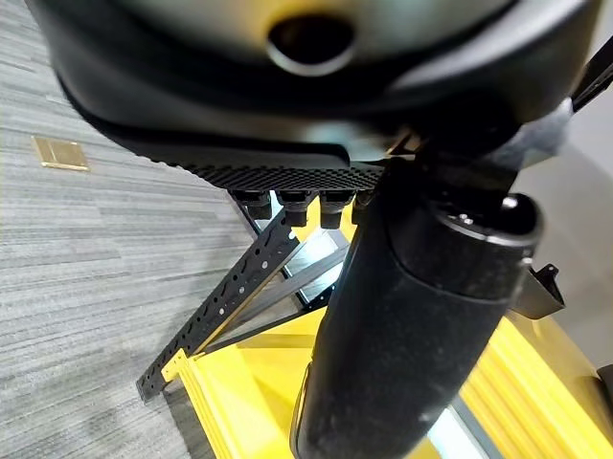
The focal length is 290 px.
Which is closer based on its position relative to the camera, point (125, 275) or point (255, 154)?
point (255, 154)

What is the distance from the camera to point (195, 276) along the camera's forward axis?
30.87 inches

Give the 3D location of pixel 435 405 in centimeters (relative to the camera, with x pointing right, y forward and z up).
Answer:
(3.2, 7.9, -4.4)

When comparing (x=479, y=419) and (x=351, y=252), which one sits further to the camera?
(x=479, y=419)

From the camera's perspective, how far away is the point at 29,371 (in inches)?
17.92

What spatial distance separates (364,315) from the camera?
0.252 ft

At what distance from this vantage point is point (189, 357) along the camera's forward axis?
450mm

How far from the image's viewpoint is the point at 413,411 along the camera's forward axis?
0.264 feet

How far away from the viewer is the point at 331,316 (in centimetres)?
9.0

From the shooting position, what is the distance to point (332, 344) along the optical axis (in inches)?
3.43

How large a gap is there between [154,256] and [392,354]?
794 millimetres

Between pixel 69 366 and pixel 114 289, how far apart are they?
6.83 inches

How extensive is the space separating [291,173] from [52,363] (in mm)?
635

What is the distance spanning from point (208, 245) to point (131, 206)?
225mm

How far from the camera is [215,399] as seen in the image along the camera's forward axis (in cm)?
43.4

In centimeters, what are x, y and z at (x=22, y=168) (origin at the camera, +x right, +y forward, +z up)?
(-68.0, 65.6, 17.5)

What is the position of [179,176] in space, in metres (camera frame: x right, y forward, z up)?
(-0.482, 1.004, 0.235)

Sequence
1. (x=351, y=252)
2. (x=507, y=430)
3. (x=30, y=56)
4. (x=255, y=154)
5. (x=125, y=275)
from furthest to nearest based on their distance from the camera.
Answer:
(x=30, y=56) > (x=125, y=275) > (x=507, y=430) > (x=351, y=252) > (x=255, y=154)

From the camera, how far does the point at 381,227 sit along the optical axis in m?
0.07

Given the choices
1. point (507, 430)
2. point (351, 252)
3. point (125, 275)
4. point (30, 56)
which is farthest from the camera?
point (30, 56)

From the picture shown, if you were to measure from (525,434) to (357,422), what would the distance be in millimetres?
213

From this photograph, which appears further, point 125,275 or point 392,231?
point 125,275

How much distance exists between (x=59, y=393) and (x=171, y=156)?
617 mm
